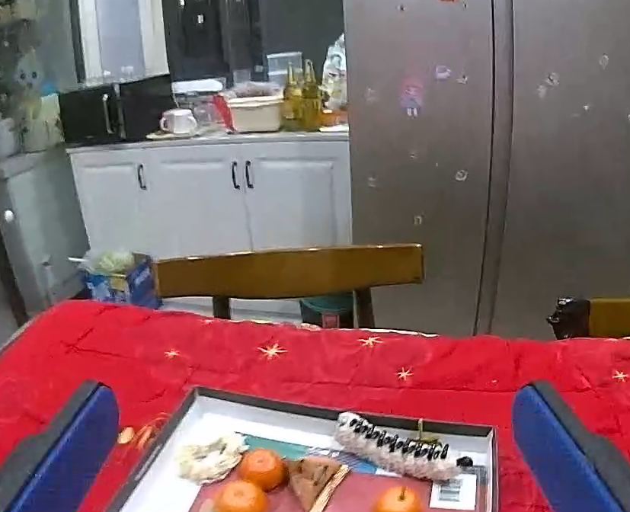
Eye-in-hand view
1. Check if the spot at pixel 383,243 is closer to camera than the spot at pixel 170,71.
Yes.
2. Find a white scrunchie and give the pixel. Don't guess: give null if it isn't shown.
210,452
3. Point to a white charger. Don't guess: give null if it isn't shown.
null
